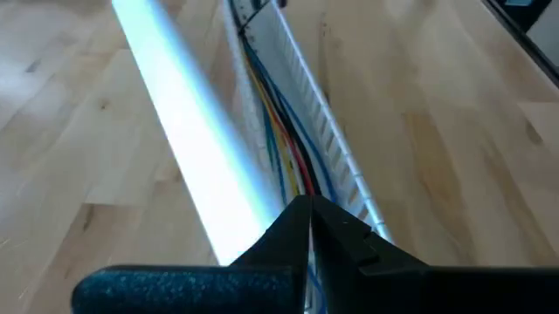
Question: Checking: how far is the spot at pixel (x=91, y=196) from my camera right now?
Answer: About 19.2 centimetres.

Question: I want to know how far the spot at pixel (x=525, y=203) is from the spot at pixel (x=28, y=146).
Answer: About 37.2 centimetres, straight-line.

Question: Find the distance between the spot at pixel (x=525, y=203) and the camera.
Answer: Somewhere near 19.9 centimetres.

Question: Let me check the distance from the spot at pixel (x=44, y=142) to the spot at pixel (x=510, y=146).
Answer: It's about 37.5 centimetres.

